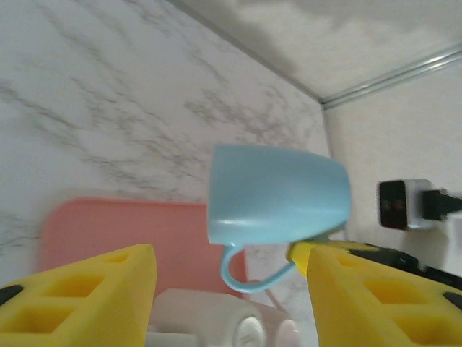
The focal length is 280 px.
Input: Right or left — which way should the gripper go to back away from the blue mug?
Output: Left.
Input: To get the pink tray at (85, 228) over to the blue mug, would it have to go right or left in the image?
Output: Right.
